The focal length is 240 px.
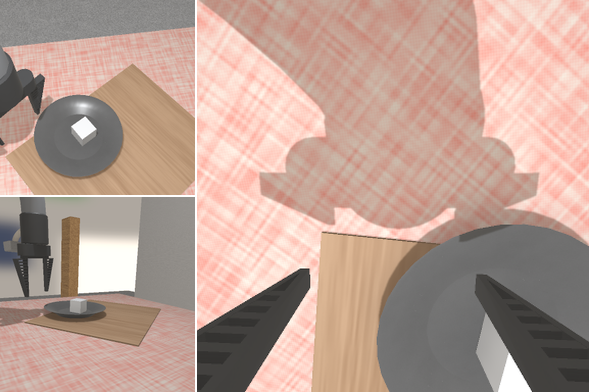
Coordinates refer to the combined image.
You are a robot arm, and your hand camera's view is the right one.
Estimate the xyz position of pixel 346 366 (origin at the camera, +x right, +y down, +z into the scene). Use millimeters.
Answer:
(-38, 138, 189)

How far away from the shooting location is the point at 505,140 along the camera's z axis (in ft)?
0.54

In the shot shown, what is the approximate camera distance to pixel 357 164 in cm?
16.4

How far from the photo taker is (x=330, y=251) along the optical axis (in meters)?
0.17

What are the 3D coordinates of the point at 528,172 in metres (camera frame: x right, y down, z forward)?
(0.095, -0.017, 0.169)

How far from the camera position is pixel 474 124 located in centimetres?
16.2

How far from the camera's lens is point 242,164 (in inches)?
6.34

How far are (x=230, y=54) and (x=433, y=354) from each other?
0.26m

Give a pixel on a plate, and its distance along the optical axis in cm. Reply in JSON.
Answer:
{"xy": [452, 316], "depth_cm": 18.0}

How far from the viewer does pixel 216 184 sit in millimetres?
163

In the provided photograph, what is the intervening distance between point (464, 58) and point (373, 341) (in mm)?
216

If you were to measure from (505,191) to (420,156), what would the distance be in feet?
0.22

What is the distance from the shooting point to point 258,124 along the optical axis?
157 mm

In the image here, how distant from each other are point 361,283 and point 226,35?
0.623 feet

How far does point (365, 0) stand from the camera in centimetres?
14.6
